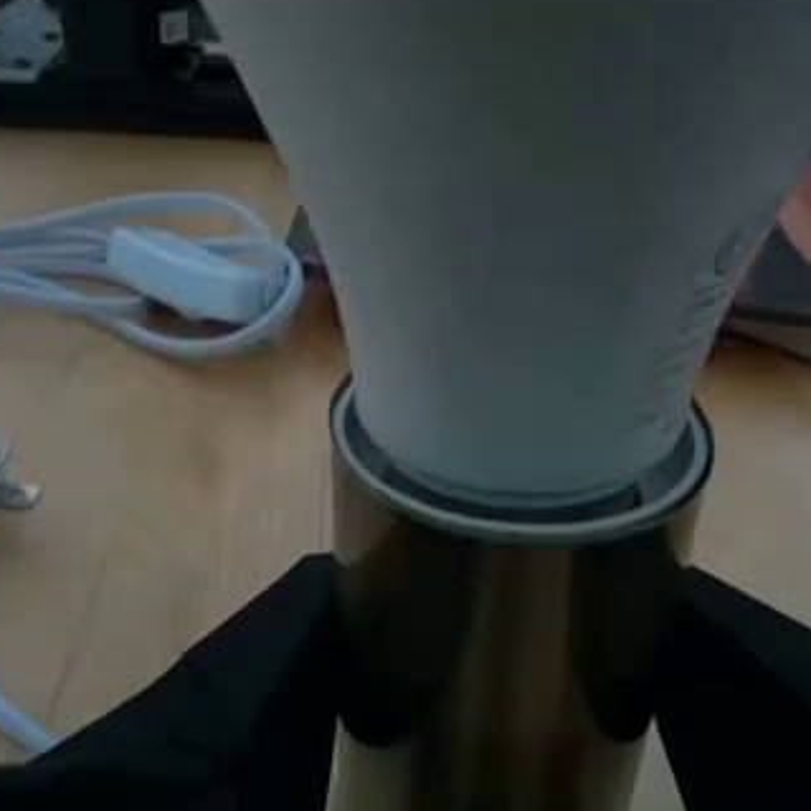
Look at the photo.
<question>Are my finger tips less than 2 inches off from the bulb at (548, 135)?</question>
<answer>no</answer>
